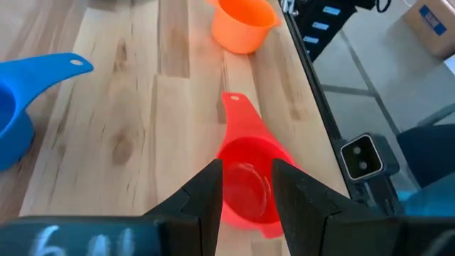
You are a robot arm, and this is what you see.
> If this photo were turned upside down, would the blue measuring cup at [29, 75] show up to the right or left of the orange cup at [242, 25]?
Right.
> Pick the item nearer the photo's left edge: the orange cup at [242, 25] or the blue measuring cup at [29, 75]?
The blue measuring cup.
> If you slide a card upward over the picture from the bottom, which of the orange cup at [242, 25] or the blue measuring cup at [29, 75] disappears later?
The orange cup.
